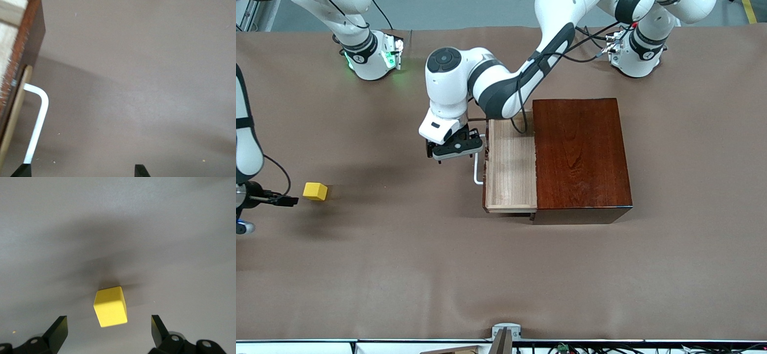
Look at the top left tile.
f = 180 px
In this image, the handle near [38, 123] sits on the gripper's left.
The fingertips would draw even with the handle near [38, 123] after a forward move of 3.6 cm.
